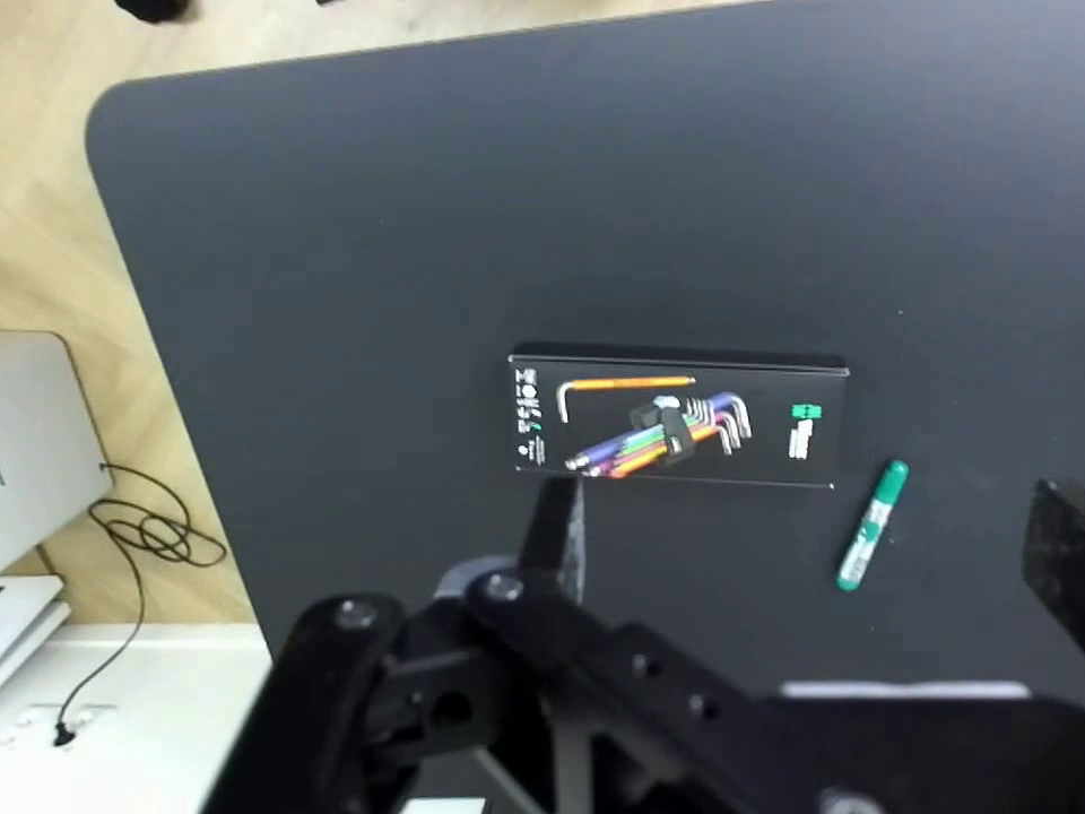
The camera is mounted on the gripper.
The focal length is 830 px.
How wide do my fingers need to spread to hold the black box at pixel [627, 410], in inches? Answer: 3.7 inches.
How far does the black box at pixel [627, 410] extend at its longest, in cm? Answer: 24.0 centimeters.
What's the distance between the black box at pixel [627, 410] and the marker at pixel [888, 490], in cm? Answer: 21.3 centimeters.
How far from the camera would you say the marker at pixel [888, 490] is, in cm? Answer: 64.2 centimeters.
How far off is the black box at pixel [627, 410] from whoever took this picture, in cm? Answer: 61.0 centimeters.
